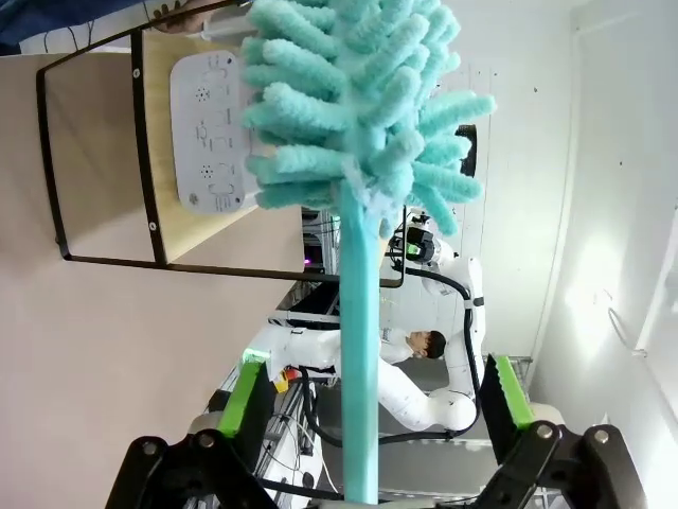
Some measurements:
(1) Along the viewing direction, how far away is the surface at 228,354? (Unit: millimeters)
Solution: About 750 millimeters
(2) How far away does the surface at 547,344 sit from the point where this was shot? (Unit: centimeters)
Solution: About 355.1 centimeters
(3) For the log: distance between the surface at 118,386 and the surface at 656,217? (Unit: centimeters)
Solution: About 251.9 centimeters
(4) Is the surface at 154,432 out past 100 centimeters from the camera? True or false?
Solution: False
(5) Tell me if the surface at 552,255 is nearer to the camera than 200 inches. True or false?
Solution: True
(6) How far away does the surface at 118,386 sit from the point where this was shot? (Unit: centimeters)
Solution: About 43.9 centimeters
